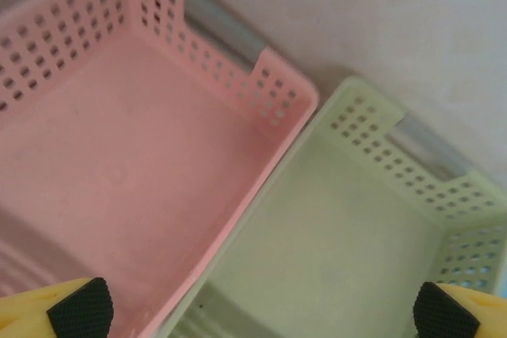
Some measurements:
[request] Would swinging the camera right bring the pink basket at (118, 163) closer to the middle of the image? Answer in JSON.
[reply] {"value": "no"}
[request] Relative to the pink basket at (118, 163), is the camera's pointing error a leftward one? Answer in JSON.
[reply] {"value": "no"}
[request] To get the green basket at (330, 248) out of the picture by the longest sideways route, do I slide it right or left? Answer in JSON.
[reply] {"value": "left"}
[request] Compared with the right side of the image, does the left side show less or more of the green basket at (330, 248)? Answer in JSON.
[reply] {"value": "less"}
